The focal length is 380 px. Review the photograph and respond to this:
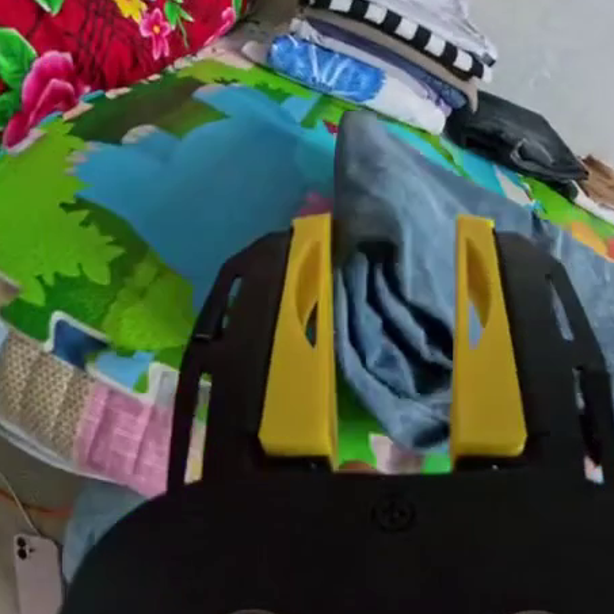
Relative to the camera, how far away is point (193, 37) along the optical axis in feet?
1.85

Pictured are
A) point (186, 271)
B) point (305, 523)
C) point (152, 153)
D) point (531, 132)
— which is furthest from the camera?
point (531, 132)

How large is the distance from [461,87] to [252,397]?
860 millimetres

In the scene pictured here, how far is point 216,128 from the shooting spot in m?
0.50

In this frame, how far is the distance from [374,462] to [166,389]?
0.536 feet

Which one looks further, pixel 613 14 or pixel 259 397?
pixel 613 14

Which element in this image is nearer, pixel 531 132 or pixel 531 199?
pixel 531 199

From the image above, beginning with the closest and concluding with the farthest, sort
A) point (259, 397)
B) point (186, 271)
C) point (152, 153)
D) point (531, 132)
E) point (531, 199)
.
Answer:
1. point (259, 397)
2. point (186, 271)
3. point (152, 153)
4. point (531, 199)
5. point (531, 132)

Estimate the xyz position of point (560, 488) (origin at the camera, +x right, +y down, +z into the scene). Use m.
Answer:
(0.037, 0.032, 0.049)

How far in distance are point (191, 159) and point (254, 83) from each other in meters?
0.32

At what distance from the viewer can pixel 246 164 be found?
471 mm

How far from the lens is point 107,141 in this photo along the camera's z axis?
396 millimetres

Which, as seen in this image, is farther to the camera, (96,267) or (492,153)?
(492,153)

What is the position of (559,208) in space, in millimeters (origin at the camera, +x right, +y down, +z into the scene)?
(590, -213, 740)

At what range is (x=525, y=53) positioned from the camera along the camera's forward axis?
833mm

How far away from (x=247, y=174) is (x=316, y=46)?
43.2 cm

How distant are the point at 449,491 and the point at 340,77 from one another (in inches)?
31.68

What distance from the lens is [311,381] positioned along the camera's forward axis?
0.08 meters

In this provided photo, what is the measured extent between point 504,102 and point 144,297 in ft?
3.58

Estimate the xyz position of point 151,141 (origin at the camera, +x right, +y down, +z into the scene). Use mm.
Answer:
(-200, -187, 427)

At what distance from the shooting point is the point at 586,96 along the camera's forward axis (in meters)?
0.87

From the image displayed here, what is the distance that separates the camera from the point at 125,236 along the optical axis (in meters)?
0.34

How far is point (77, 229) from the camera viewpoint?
1.064 feet
